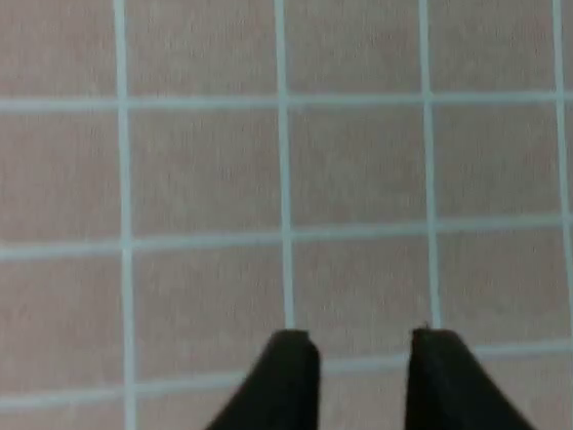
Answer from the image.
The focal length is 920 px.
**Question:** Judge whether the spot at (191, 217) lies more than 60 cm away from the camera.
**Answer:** nope

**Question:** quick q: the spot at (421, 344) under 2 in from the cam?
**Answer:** nope

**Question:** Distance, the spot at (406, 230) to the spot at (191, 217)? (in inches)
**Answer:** 2.7 in

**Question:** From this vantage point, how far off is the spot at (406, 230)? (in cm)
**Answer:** Somewhere near 29.4 cm.

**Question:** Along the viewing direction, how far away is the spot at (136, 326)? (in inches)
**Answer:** Roughly 10.9 in from the viewpoint.

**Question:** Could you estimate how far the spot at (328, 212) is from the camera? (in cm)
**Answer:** It's 28.9 cm away.

